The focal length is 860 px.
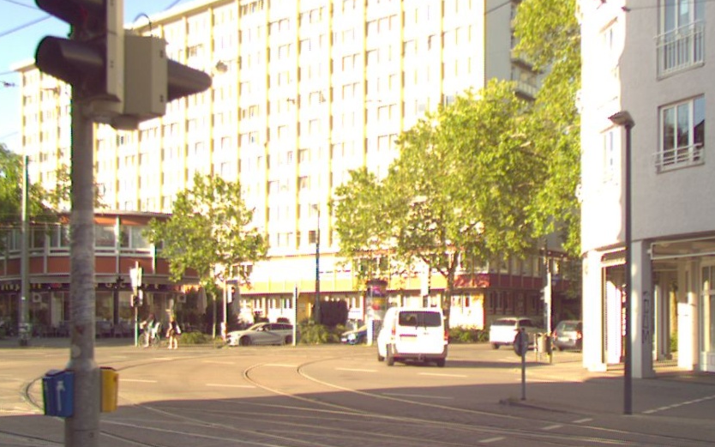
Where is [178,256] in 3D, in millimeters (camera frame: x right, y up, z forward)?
(-10634, -1936, 50915)

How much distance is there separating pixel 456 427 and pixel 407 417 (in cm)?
209

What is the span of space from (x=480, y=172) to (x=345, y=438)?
29.1 metres

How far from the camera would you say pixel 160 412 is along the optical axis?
701 inches

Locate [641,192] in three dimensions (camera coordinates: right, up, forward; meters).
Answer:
(7.09, 0.72, 21.48)

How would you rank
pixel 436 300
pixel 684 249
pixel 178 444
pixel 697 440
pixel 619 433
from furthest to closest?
pixel 436 300, pixel 684 249, pixel 619 433, pixel 697 440, pixel 178 444

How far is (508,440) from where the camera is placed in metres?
12.7

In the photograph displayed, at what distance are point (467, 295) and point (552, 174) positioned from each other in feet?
84.5

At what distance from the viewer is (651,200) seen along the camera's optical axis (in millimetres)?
21086

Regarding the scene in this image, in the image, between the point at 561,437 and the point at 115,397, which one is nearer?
the point at 561,437

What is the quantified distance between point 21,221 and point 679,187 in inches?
1499

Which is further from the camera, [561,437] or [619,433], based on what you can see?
[619,433]

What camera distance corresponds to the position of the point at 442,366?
25.9 meters

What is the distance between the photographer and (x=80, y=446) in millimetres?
11956

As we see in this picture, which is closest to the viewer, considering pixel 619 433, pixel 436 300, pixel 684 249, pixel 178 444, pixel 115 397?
pixel 178 444

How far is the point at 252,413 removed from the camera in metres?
17.6

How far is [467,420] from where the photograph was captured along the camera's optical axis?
53.9 feet

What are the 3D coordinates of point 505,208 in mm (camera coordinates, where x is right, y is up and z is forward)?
(7563, 709, 44005)

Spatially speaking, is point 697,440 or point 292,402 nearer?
point 697,440

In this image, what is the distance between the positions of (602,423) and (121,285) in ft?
141

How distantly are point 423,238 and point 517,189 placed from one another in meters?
17.3

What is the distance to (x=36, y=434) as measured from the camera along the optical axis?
1334 cm

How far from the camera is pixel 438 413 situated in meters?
18.1
